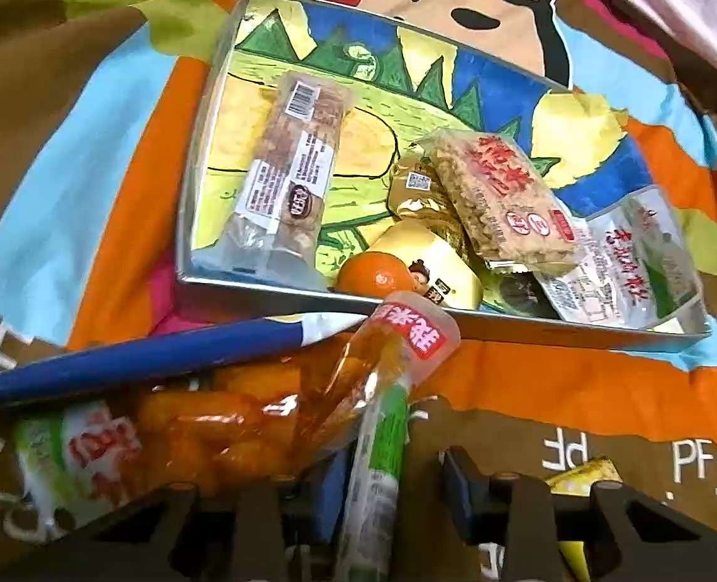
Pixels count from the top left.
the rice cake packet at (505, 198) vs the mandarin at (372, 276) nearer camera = mandarin
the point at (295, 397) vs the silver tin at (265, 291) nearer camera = point at (295, 397)
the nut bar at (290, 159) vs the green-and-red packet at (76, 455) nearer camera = green-and-red packet
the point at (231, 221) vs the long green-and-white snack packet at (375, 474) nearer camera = long green-and-white snack packet at (375, 474)
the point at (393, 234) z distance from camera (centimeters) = 23
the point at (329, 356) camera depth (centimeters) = 16
